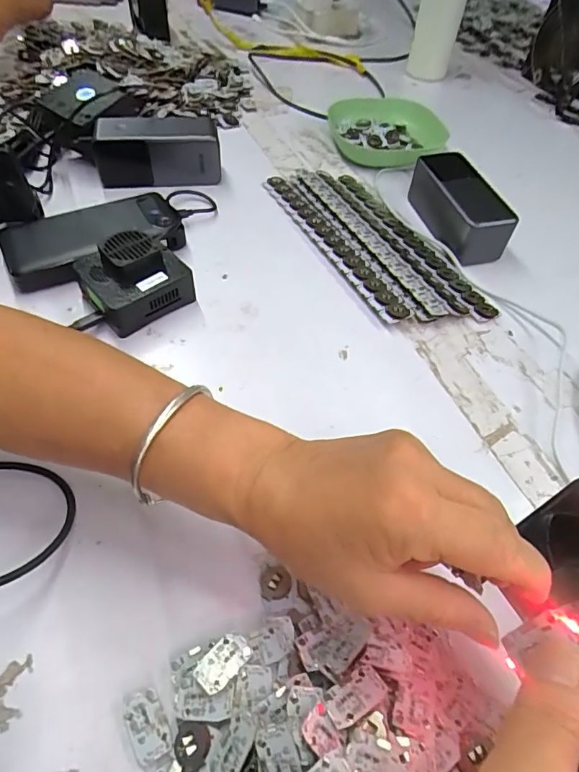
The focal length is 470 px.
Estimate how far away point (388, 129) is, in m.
0.602
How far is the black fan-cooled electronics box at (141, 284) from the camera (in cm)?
39.6
